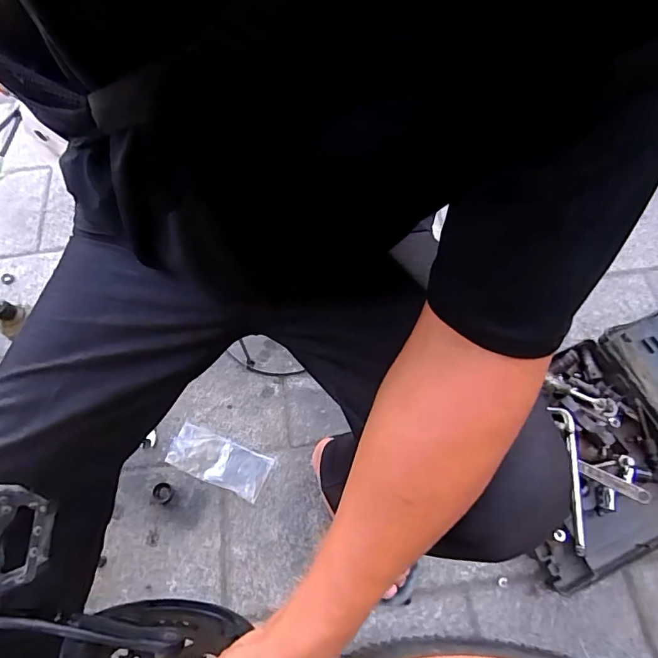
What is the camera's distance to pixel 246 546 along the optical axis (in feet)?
2.48

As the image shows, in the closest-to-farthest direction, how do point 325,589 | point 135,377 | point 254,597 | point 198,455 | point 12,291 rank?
point 325,589 < point 135,377 < point 254,597 < point 198,455 < point 12,291

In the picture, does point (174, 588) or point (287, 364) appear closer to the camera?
point (174, 588)

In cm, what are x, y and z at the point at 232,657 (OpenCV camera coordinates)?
(-6.7, 22.7, 32.1)

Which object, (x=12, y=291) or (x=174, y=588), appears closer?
(x=174, y=588)

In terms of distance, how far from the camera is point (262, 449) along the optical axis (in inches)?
32.43

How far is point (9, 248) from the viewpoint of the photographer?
1024 mm

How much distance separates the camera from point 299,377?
0.88 m

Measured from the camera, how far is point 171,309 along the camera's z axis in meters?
0.47

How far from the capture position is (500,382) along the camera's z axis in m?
0.27

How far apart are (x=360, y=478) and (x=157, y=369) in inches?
10.61

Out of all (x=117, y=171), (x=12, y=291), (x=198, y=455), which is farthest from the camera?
(x=12, y=291)

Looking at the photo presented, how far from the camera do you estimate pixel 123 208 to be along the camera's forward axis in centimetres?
39.5

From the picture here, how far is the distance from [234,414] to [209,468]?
0.10m

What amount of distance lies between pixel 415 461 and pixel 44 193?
3.724 feet

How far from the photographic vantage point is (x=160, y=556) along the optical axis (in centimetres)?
76.2

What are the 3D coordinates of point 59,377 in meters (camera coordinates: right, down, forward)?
(-0.274, 0.049, 0.473)

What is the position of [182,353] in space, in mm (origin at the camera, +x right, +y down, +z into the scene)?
(-154, 26, 489)

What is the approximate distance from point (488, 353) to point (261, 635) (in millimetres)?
248

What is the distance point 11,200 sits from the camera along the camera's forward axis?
1.08 metres

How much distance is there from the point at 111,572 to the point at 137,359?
48.7cm

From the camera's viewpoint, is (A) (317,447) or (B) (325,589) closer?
(B) (325,589)

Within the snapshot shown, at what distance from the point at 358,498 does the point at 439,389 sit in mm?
93
